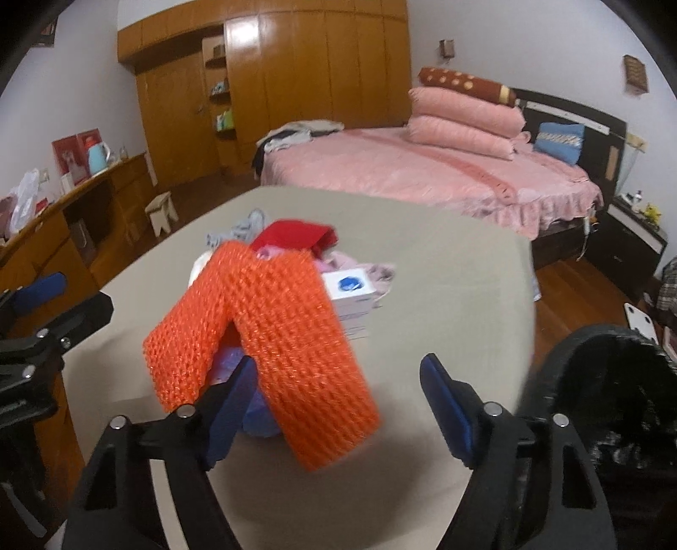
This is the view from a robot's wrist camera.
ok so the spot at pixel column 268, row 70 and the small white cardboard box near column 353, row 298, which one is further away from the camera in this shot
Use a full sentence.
Depth comparison of the spot at pixel column 268, row 70 and the small white cardboard box near column 353, row 298: the farther is the spot at pixel column 268, row 70.
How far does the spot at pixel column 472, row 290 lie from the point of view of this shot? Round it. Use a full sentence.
The z-distance from the camera to the spot at pixel column 472, row 290 is 25 cm.
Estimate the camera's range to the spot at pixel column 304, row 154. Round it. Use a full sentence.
In this image, the depth of the spot at pixel column 304, row 154 is roughly 105 cm.
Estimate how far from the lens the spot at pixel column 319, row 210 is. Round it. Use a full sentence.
The distance from the camera to the spot at pixel column 319, row 210 is 43 cm.
